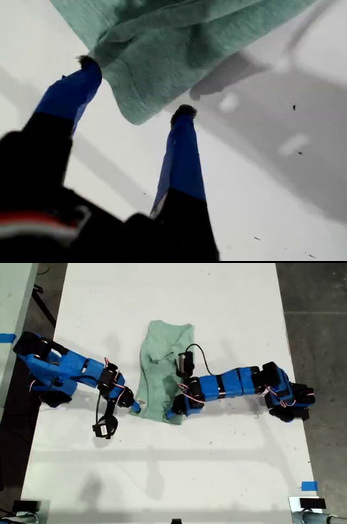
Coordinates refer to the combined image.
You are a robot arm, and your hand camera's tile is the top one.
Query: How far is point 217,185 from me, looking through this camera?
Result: Around 18.4cm
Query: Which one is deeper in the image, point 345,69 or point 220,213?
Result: Point 220,213
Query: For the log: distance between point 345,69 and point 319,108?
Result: Around 2.0cm
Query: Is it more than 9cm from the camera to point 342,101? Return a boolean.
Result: True
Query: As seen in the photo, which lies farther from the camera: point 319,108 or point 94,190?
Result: Point 94,190
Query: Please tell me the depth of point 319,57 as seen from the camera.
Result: Around 11.3cm
